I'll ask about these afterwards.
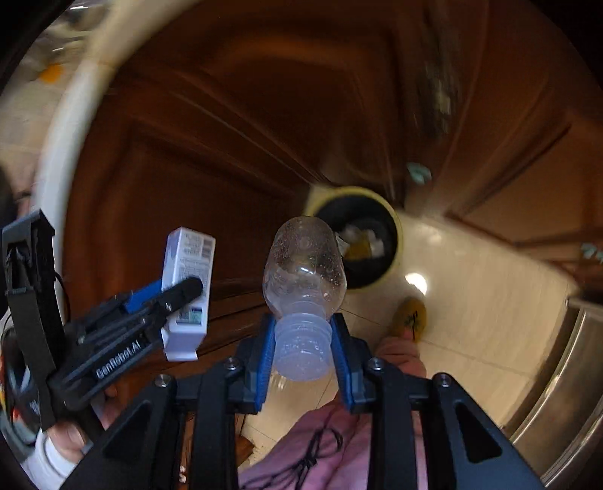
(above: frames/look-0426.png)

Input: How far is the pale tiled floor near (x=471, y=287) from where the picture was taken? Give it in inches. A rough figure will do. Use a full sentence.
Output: From the lens, the pale tiled floor near (x=471, y=287) is about 22 in away.
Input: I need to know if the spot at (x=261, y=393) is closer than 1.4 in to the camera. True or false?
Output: false
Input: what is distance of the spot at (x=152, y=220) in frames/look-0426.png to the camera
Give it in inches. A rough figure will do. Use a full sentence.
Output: From the lens, the spot at (x=152, y=220) in frames/look-0426.png is about 12 in away.
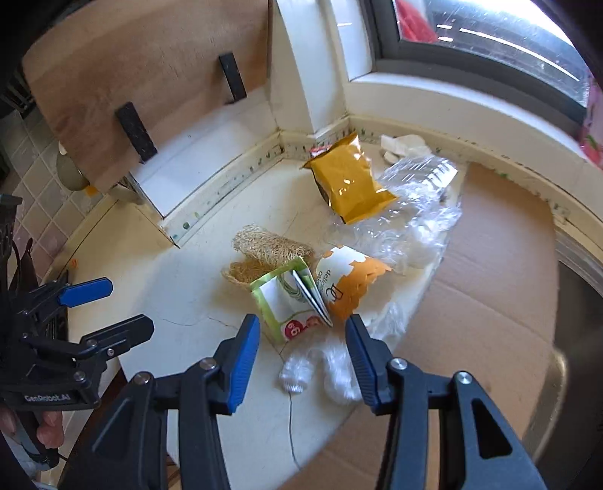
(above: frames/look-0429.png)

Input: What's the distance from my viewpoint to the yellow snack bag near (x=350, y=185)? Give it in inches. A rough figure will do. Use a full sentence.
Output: In this image, the depth of the yellow snack bag near (x=350, y=185) is roughly 7 in.
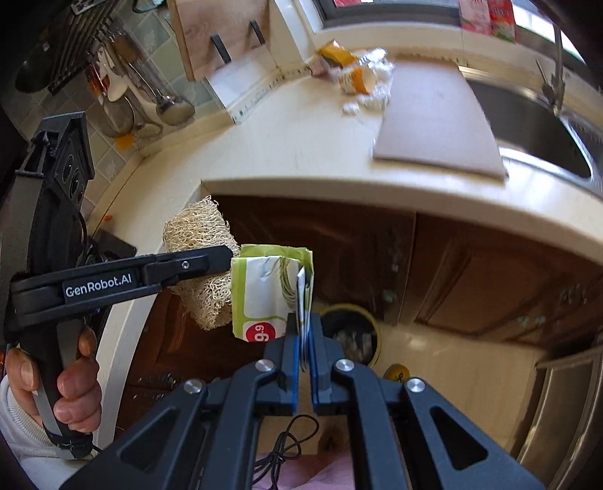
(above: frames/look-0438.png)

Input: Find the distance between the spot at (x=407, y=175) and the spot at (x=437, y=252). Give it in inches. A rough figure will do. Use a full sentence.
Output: From the spot at (x=407, y=175) to the spot at (x=437, y=252) it is 6 in.
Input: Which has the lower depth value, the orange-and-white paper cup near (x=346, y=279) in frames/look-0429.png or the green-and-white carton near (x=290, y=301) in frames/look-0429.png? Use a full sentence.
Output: The orange-and-white paper cup near (x=346, y=279) in frames/look-0429.png and the green-and-white carton near (x=290, y=301) in frames/look-0429.png differ in depth, and the closer of them is the orange-and-white paper cup.
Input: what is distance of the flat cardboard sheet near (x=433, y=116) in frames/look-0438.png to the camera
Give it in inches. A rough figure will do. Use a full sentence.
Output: The depth of the flat cardboard sheet near (x=433, y=116) in frames/look-0438.png is 10 in.
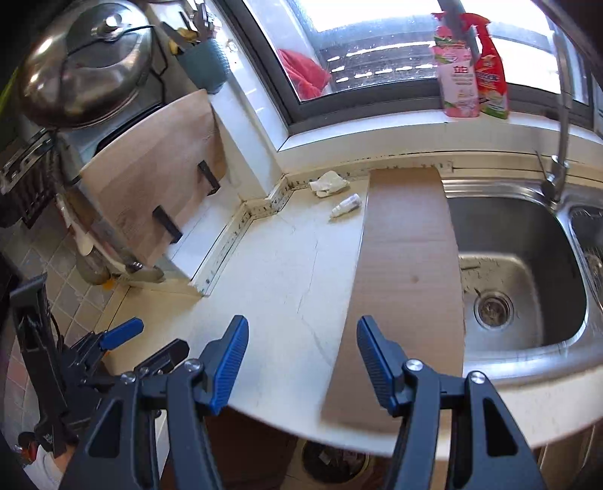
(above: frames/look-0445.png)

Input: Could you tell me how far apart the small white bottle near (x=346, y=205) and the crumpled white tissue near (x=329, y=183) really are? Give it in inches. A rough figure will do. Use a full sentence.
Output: The distance separating the small white bottle near (x=346, y=205) and the crumpled white tissue near (x=329, y=183) is roughly 4 in.
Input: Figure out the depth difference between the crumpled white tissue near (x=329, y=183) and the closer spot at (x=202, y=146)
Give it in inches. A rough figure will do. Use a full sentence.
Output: Behind the spot at (x=202, y=146), at a greater camera distance, sits the crumpled white tissue near (x=329, y=183), by 4 in.
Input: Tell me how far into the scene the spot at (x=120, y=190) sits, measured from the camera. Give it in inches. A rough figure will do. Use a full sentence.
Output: From the look of it, the spot at (x=120, y=190) is 10 in from the camera.
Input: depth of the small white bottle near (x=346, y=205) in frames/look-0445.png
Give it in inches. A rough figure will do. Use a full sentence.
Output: The distance between the lens and the small white bottle near (x=346, y=205) in frames/look-0445.png is 18 in.
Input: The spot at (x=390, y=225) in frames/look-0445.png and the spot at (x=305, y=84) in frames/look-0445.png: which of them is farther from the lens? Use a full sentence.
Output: Given the spot at (x=390, y=225) in frames/look-0445.png and the spot at (x=305, y=84) in frames/look-0445.png, the farther one from the lens is the spot at (x=305, y=84) in frames/look-0445.png.
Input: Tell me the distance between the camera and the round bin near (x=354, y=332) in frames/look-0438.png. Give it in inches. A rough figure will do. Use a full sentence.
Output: The estimated depth of the round bin near (x=354, y=332) in frames/look-0438.png from the camera is 33 in.
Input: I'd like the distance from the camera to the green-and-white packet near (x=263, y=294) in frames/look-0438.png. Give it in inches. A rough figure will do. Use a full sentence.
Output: Measured from the camera, the green-and-white packet near (x=263, y=294) in frames/look-0438.png is 5 in away.
